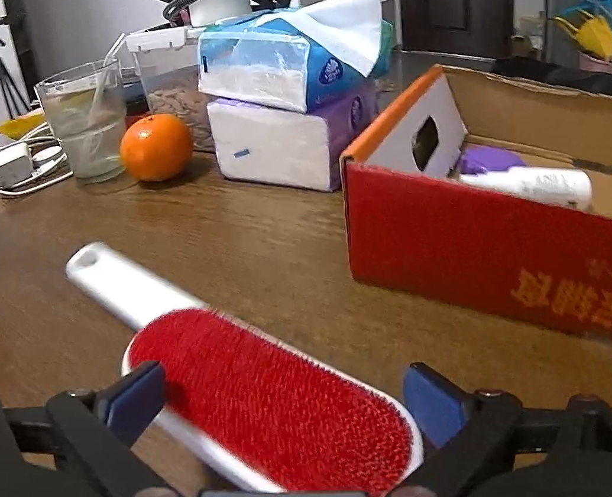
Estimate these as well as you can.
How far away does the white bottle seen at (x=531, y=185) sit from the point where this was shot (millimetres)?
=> 265 millimetres.
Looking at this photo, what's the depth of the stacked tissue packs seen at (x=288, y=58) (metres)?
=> 0.270 metres.
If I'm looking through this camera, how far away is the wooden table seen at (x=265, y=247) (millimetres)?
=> 272 millimetres.
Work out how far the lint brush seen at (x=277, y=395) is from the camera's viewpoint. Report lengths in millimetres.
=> 142 millimetres.
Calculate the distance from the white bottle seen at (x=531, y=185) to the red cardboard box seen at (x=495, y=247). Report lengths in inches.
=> 4.4 inches.
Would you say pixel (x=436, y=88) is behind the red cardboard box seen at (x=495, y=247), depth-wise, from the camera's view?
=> Yep.
